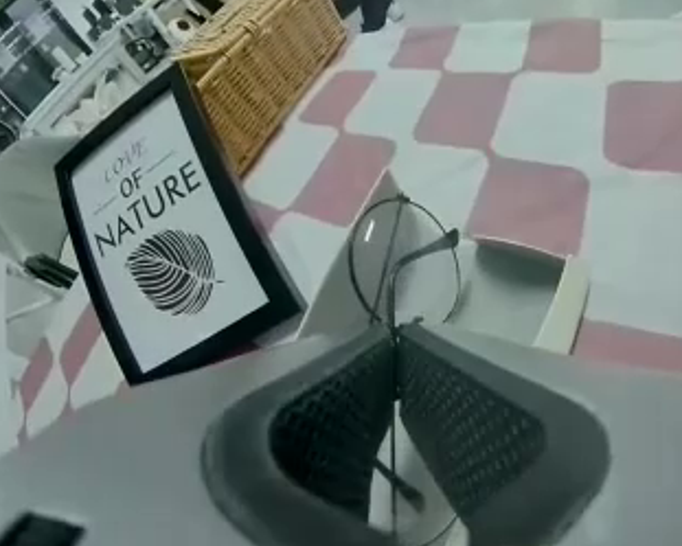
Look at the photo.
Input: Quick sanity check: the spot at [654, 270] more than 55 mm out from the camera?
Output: yes
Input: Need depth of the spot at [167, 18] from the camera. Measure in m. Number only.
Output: 2.993
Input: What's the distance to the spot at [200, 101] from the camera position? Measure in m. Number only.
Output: 0.212
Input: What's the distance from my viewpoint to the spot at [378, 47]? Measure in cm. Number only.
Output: 30.2
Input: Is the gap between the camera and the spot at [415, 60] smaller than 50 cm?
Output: yes
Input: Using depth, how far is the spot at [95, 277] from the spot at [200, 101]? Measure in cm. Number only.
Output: 15.7
